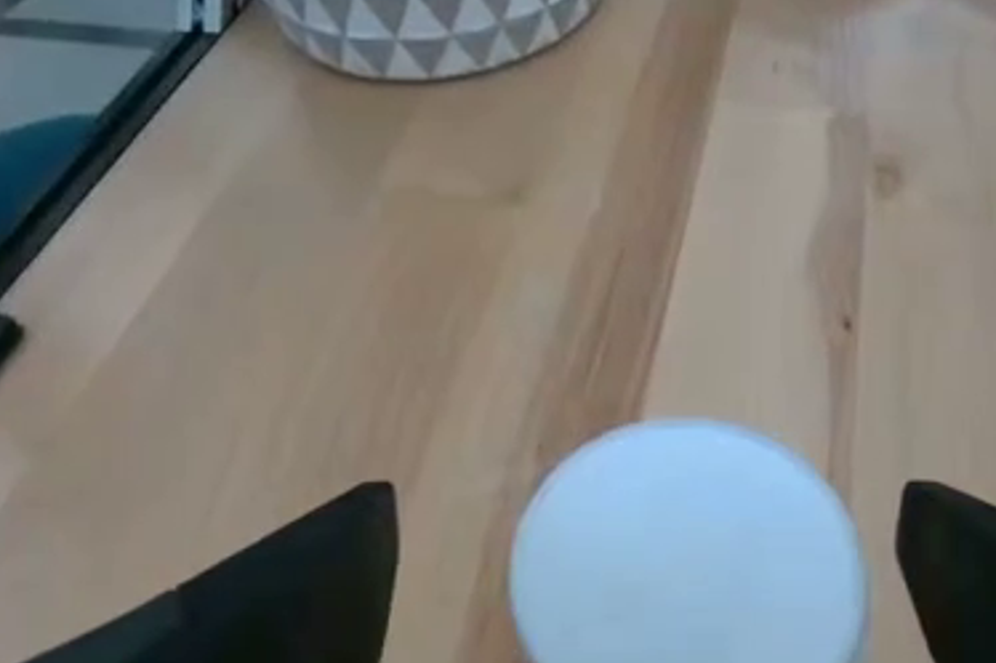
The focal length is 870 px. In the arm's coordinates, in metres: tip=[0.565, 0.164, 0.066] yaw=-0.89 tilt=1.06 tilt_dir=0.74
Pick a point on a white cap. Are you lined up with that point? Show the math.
White cap: pixel (685, 552)
Spot straight below the gripper: (646, 523)
Gap right in the image ≈ 0.005 m
Gap up in the image ≈ -0.004 m
Image right, in the arm's axes = (cos(yaw), sin(yaw)) = (cos(-0.89), sin(-0.89)) = (0.629, -0.777)
Image up, in the arm's axes = (-sin(yaw), cos(yaw)) = (0.777, 0.629)
Move = gap right · image right + gap up · image up = 0.005 · (0.629, -0.777) + (-0.004) · (0.777, 0.629) = (0.000, -0.006) m
New position = tip + move = (0.565, 0.164) + (0.000, -0.006) = (0.565, 0.158) m
Length of the move = √(0.000² + (-0.006)²) = 0.006 m
Lined up (within 0.02 m)? 0.006 < 0.02, so yes
